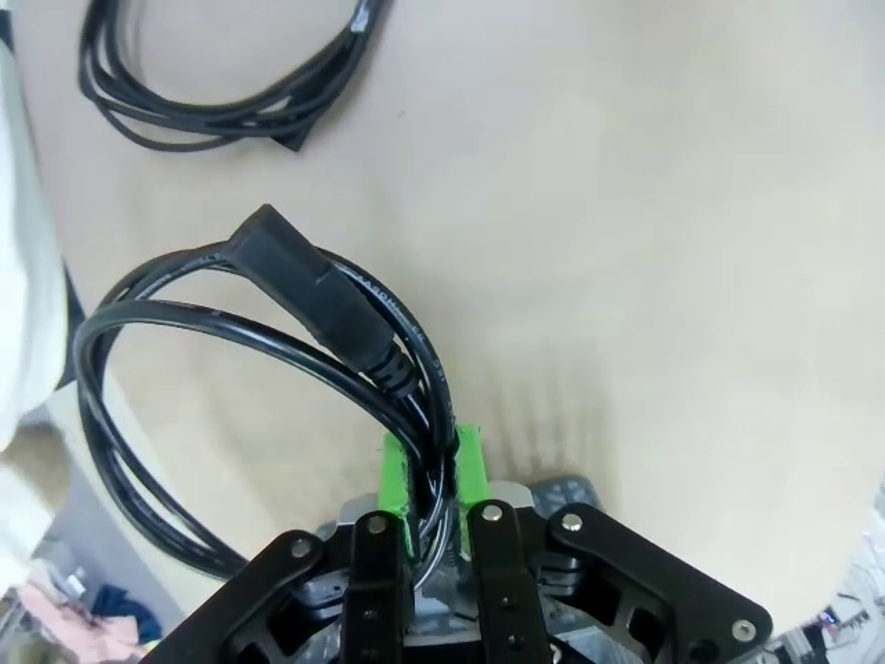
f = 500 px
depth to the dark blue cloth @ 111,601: 66.4 in
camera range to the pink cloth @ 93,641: 61.6 in
